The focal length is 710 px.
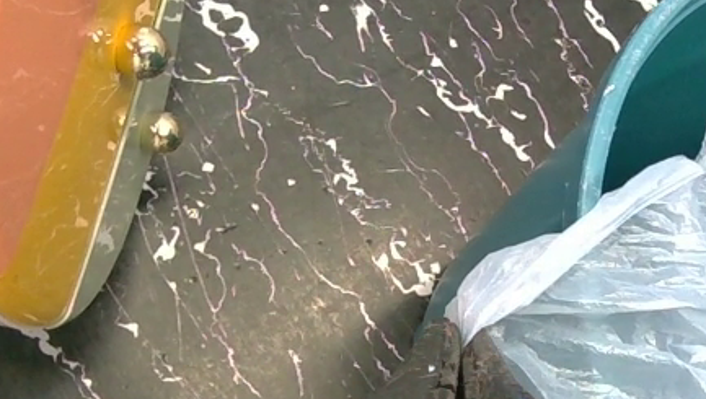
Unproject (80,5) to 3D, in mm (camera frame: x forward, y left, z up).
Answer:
(253, 87, 63)

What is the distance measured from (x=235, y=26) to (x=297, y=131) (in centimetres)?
7.9

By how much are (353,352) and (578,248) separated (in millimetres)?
295

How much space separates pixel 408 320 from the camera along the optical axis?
432 millimetres

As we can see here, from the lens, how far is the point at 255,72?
0.467m

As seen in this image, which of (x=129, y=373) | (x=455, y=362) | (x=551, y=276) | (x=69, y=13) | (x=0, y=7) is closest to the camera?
(x=455, y=362)

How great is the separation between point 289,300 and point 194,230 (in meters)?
0.068

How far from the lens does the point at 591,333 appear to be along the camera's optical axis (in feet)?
0.465

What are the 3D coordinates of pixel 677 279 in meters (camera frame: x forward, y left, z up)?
(0.143, -0.070, -0.017)

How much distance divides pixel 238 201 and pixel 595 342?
1.050 feet

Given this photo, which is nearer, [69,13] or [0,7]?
[0,7]

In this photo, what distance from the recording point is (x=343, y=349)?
0.420m

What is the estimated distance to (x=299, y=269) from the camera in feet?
1.413

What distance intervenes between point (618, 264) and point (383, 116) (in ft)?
1.107

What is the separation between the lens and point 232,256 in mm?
427

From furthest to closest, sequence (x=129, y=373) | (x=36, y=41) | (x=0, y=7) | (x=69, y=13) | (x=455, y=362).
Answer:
(x=129, y=373), (x=69, y=13), (x=36, y=41), (x=0, y=7), (x=455, y=362)

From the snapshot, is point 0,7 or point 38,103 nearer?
point 0,7

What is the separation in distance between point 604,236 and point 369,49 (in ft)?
1.194

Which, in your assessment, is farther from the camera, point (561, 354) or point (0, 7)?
point (0, 7)

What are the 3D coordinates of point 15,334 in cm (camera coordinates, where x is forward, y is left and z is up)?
(39.5, 17.4, -7.2)

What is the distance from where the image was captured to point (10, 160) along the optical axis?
221 mm

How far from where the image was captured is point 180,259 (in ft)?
1.382

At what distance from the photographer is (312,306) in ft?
1.395
